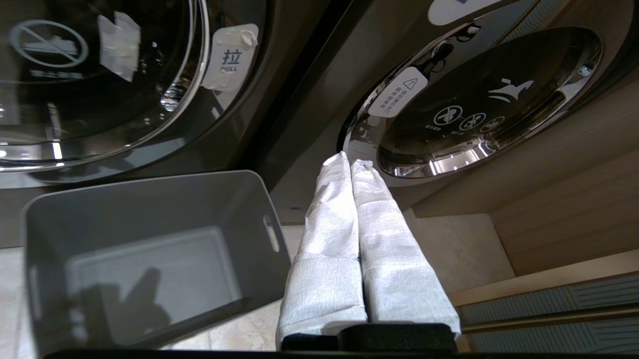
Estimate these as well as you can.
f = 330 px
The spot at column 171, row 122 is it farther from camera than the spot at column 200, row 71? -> Yes
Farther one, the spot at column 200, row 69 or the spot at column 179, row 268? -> spot at column 179, row 268
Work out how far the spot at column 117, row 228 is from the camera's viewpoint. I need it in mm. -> 640
